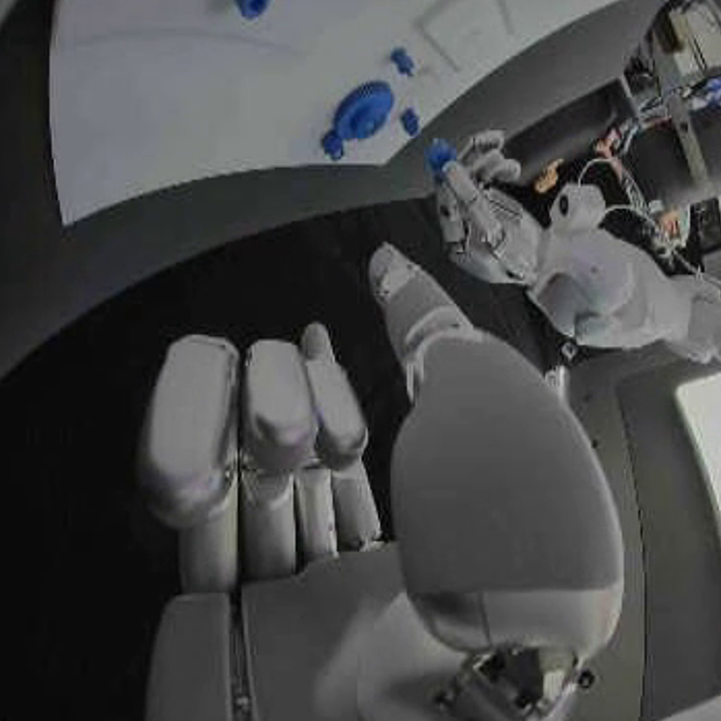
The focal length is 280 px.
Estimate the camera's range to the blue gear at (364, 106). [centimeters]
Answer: 21.0 centimeters
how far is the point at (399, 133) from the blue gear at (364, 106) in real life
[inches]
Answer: 5.1 inches
